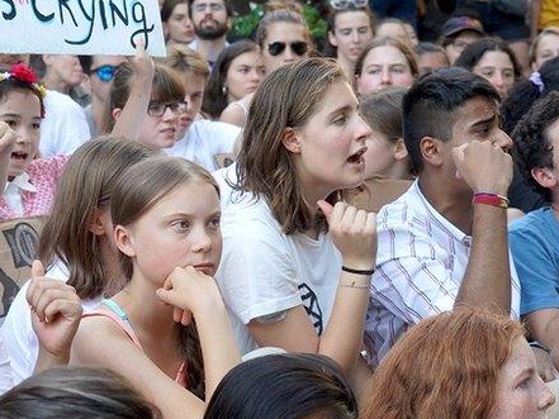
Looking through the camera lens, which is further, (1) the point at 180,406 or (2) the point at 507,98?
(2) the point at 507,98

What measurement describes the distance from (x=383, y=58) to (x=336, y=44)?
1.70 m

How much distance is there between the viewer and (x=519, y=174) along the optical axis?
6.44m

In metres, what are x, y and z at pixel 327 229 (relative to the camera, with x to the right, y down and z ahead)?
(0.15, 0.06, 4.75)

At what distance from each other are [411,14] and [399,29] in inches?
113

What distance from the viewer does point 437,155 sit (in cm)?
518

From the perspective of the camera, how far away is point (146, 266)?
13.2 ft

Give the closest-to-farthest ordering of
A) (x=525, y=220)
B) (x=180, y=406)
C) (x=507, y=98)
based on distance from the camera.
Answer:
1. (x=180, y=406)
2. (x=525, y=220)
3. (x=507, y=98)

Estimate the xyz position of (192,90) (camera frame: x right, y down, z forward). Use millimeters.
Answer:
(-434, -592, 7659)

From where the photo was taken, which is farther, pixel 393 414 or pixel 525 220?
pixel 525 220

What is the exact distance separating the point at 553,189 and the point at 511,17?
23.2 ft

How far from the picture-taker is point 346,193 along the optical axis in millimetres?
5122

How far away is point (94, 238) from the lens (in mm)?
4205

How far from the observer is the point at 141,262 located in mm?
4018

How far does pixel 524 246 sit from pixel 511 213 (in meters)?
0.69

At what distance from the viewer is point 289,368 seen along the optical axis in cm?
317

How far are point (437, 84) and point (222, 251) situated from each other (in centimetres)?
126

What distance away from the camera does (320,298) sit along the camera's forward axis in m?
4.67

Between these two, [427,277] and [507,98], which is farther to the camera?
[507,98]

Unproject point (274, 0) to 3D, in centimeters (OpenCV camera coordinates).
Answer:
(-3, -137, 1013)

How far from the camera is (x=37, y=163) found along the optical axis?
6.16 metres

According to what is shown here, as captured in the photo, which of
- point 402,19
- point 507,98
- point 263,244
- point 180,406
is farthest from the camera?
point 402,19

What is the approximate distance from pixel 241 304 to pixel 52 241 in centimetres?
56
